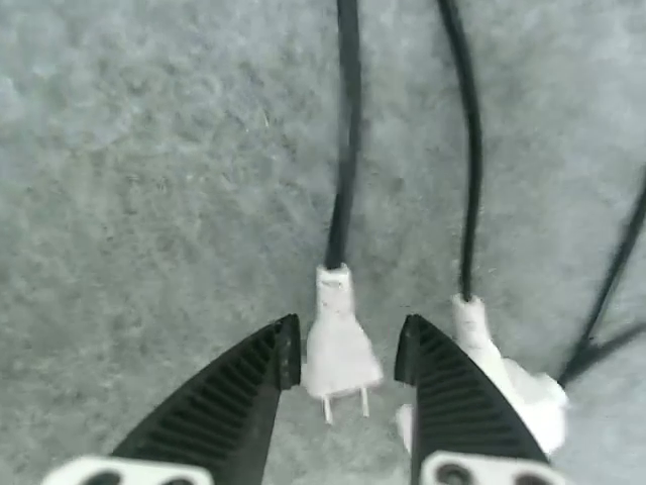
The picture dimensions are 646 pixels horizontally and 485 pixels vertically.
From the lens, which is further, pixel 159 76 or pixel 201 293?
pixel 201 293

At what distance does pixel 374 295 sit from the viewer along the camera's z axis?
152mm

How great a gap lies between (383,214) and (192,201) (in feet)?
0.188

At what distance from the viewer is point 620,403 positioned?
0.230 metres

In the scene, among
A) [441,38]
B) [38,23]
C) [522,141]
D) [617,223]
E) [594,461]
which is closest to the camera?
[38,23]

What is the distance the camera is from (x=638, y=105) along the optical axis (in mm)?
161

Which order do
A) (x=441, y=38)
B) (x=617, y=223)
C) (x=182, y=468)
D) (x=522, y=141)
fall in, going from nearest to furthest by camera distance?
(x=182, y=468) → (x=441, y=38) → (x=522, y=141) → (x=617, y=223)

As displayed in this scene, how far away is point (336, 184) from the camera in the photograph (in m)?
0.133

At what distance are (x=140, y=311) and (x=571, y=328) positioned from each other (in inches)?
6.73

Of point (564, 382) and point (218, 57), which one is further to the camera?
point (564, 382)

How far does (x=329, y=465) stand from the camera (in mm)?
175

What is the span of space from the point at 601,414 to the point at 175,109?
0.793 feet

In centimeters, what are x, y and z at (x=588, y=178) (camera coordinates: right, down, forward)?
(9.8, -2.1, 16.6)

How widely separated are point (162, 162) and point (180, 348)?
0.056 metres

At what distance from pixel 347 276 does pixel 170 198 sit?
54mm

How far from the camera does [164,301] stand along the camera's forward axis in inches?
5.05

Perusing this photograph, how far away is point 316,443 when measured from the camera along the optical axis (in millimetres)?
168

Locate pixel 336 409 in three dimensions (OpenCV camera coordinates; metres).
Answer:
(0.007, 0.062, 0.166)

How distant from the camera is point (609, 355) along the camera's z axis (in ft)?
0.692

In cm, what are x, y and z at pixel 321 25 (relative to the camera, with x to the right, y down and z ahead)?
(0.1, -5.3, 11.5)

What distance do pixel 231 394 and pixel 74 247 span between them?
5.6cm

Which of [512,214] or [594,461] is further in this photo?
[594,461]

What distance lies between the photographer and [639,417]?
244mm
